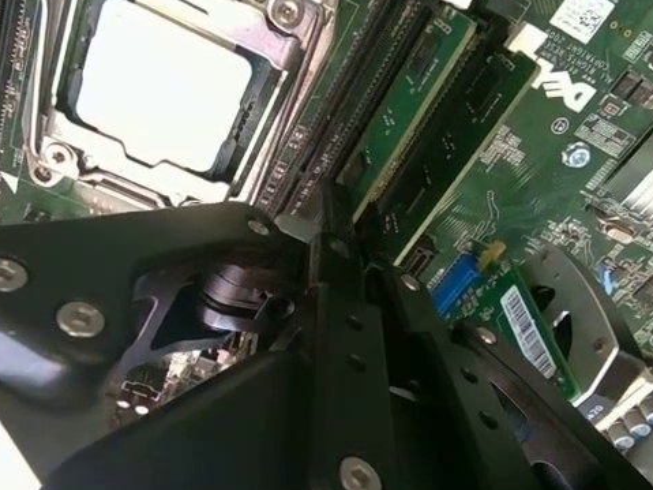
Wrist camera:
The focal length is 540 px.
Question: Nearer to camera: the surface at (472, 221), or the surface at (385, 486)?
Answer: The surface at (385, 486)

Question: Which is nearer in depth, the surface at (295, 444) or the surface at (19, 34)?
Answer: The surface at (295, 444)

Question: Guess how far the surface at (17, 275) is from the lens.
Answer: 7.3 centimetres

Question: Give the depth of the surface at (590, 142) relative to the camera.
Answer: 16.7 centimetres

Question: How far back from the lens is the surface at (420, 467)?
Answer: 8.1 centimetres

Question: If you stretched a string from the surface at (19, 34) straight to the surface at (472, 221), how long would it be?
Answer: 14.9 centimetres

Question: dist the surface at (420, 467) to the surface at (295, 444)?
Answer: 2.2 centimetres

